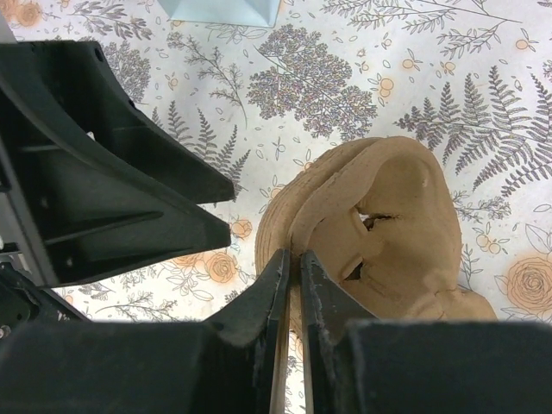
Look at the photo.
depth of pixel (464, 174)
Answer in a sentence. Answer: The depth of pixel (464, 174) is 28.8 cm.
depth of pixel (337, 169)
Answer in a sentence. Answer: The depth of pixel (337, 169) is 16.4 cm.
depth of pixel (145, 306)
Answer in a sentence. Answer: The depth of pixel (145, 306) is 35.5 cm.
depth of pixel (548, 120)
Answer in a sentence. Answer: The depth of pixel (548, 120) is 27.5 cm.
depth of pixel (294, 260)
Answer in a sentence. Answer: The depth of pixel (294, 260) is 14.2 cm.
